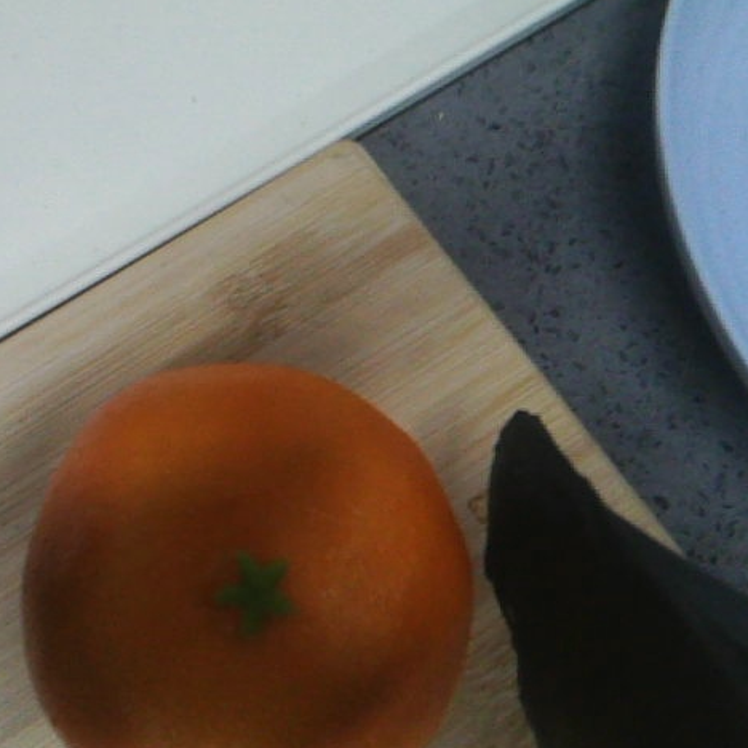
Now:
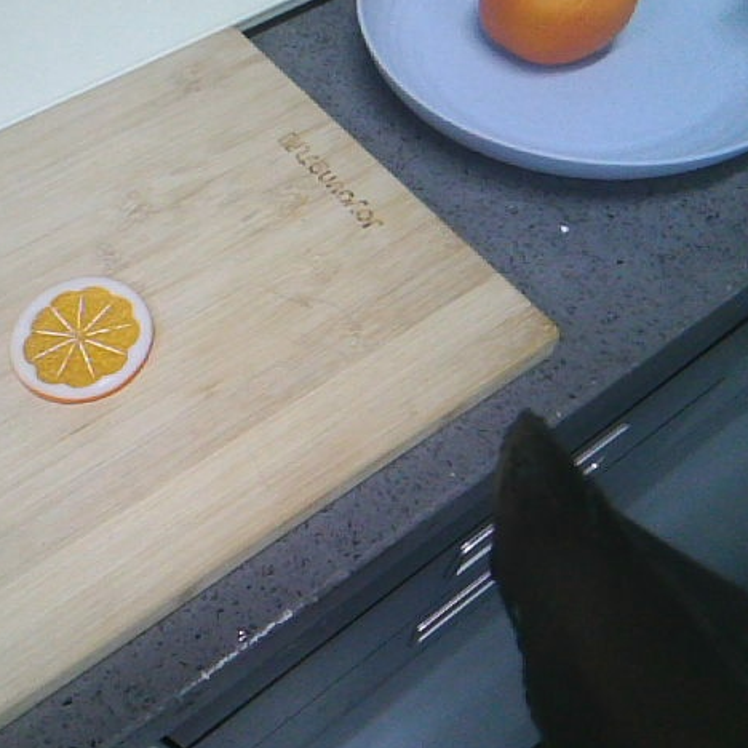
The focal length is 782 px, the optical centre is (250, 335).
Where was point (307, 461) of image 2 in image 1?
out of view
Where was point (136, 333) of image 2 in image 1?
out of view
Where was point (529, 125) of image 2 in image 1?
out of view
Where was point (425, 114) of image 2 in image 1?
out of view
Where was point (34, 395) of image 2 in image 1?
out of view
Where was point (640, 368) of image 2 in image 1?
out of view
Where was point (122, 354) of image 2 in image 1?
out of view
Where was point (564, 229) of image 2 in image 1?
out of view
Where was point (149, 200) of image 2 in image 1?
hidden
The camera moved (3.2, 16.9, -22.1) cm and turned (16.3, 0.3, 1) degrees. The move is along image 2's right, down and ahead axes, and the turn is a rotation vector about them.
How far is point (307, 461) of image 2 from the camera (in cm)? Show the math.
Match in image 1: out of view, so can't triangulate
Depth by eye ≈ 28.6 cm
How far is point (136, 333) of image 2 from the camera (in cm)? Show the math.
Match in image 1: out of view, so can't triangulate
Depth by eye ≈ 31.6 cm
